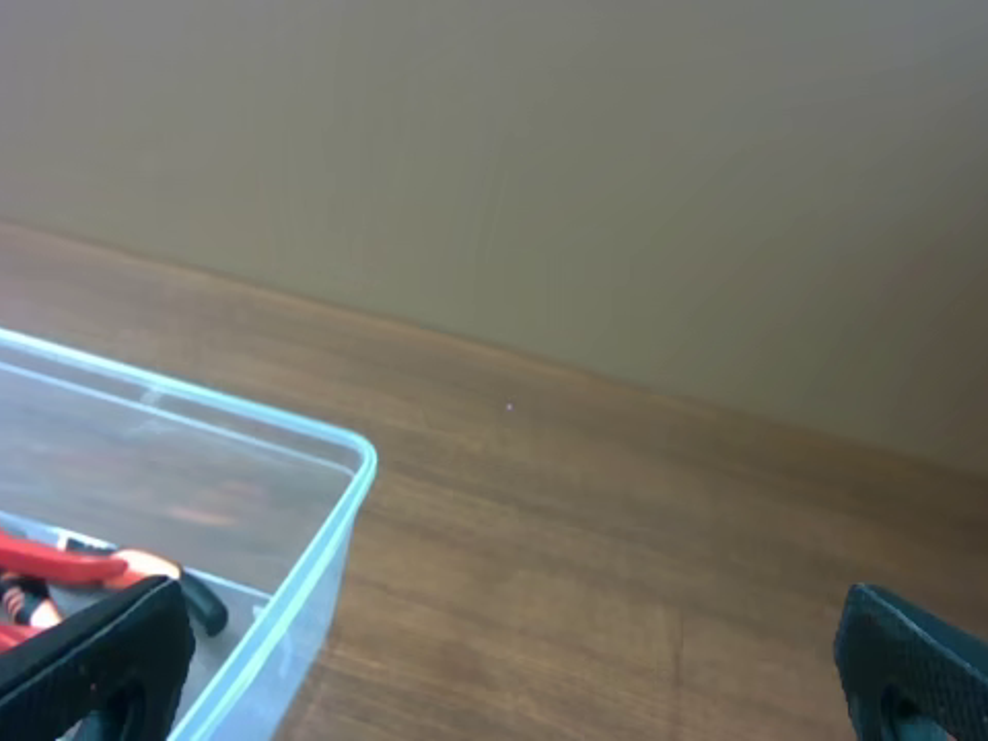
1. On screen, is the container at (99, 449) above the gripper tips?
yes
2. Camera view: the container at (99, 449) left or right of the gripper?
left
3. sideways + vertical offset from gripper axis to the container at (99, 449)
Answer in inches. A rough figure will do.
10 to the left and 5 down
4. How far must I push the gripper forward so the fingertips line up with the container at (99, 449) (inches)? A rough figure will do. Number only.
10
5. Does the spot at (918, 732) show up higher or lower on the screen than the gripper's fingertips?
lower
